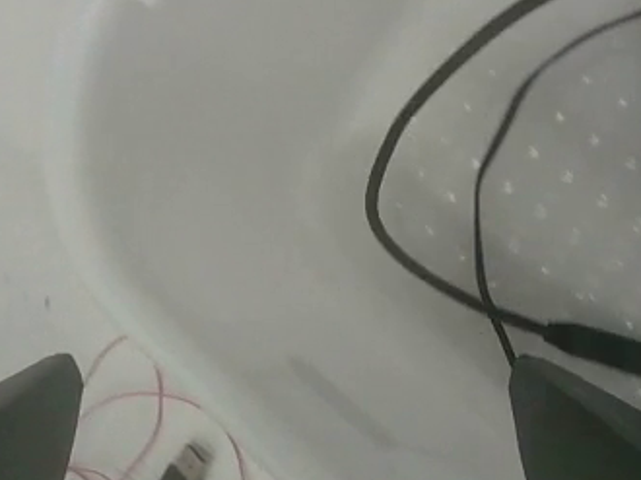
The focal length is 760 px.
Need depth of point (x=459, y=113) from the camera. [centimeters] That's 34.1 centimeters.
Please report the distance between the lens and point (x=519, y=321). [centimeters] It's about 31.8 centimeters away.
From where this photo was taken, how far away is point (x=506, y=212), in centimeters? Its depth is about 32.8 centimeters.
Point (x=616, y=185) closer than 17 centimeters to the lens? no
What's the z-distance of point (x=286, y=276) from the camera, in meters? About 0.318 meters.
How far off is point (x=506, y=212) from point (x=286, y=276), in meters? About 0.098 meters, straight-line.
